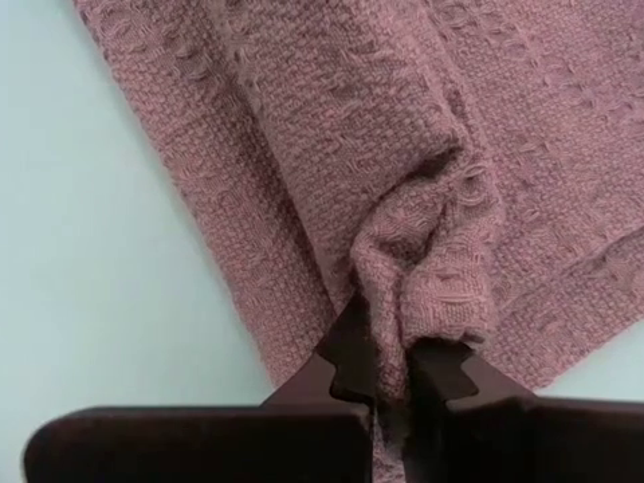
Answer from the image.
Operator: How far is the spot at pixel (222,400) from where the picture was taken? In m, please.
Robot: About 0.118 m
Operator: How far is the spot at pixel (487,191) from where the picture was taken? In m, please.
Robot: About 0.100 m
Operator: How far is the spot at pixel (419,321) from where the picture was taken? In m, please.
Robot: About 0.083 m
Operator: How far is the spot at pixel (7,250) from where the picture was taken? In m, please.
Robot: About 0.124 m
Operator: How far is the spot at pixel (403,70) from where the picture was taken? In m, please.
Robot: About 0.094 m
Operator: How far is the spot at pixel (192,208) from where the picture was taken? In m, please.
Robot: About 0.120 m
